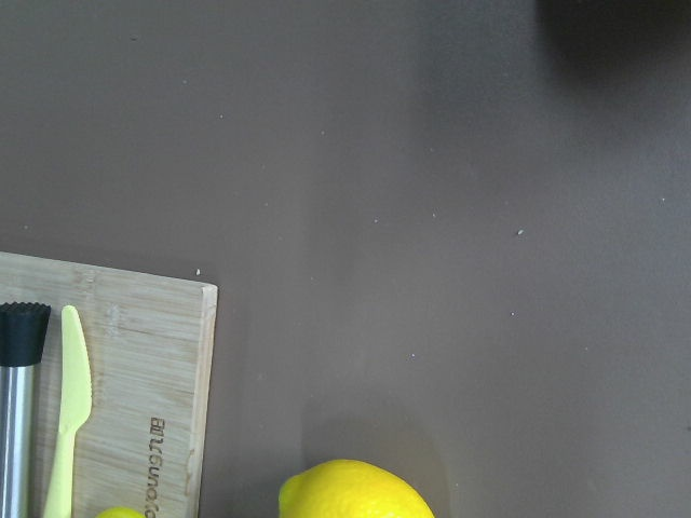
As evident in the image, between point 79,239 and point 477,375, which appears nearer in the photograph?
point 477,375

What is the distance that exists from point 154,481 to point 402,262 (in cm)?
20.4

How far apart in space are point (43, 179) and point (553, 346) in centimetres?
34.8

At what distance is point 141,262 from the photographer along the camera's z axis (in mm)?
329

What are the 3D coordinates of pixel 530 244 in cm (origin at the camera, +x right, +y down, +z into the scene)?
(9.7, -0.7, 26.3)

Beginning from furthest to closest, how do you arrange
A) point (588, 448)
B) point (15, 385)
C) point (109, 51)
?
point (109, 51), point (15, 385), point (588, 448)

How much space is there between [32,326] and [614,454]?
33.9 cm

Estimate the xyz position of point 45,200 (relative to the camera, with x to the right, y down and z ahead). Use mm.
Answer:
(-211, -40, 350)

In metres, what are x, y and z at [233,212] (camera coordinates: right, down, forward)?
(-0.070, -0.028, 0.310)

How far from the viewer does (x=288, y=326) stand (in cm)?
30.1

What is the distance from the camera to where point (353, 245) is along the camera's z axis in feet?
0.949

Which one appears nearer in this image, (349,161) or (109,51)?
(349,161)

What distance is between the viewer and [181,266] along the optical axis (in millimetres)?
321

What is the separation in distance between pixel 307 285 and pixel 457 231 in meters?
0.093

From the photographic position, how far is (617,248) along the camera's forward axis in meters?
0.252

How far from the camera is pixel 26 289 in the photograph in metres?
0.334

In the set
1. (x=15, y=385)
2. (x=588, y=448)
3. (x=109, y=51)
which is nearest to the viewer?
(x=588, y=448)

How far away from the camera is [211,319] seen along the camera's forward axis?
30.7 centimetres

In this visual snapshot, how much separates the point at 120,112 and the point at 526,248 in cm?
27.1

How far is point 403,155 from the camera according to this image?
0.919 ft

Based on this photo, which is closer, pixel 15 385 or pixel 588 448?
pixel 588 448

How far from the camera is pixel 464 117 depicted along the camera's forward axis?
0.270 m

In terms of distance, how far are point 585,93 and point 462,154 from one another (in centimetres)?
6.7
